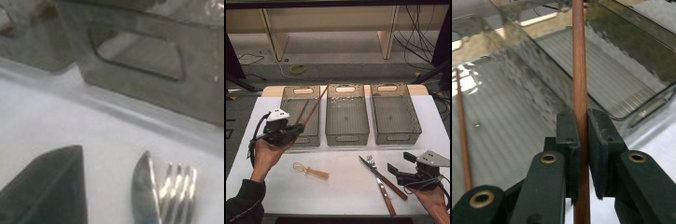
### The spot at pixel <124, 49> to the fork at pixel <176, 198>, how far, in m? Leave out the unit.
0.177

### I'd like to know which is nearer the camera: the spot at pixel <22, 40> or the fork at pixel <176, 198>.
fork at pixel <176, 198>

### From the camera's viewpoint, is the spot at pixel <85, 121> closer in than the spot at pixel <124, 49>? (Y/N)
Y

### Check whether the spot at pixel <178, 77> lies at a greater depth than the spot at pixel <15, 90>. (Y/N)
N

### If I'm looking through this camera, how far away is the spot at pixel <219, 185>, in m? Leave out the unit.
0.223

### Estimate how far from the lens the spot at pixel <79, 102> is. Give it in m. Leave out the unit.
0.326

